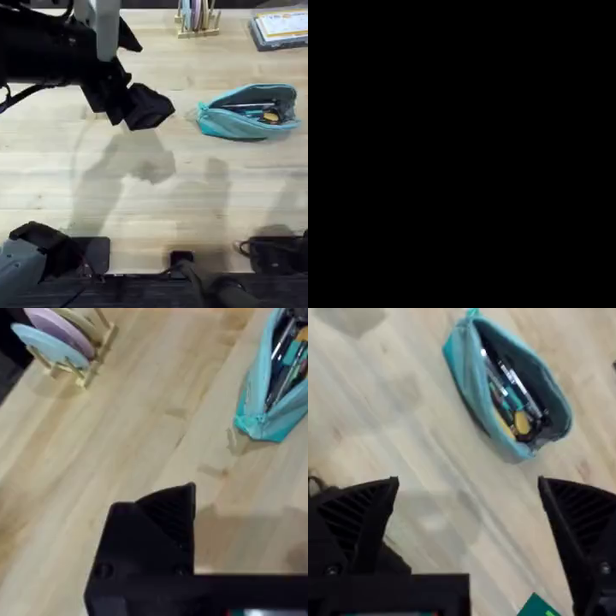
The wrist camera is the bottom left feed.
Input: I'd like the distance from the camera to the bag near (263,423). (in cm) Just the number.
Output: 39.2
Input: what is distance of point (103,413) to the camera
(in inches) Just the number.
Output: 20.7
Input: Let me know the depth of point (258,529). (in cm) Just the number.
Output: 41.1
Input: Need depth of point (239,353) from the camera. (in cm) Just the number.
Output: 49.2
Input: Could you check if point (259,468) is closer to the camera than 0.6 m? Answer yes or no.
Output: Yes.
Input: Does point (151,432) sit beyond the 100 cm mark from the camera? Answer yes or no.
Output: No.
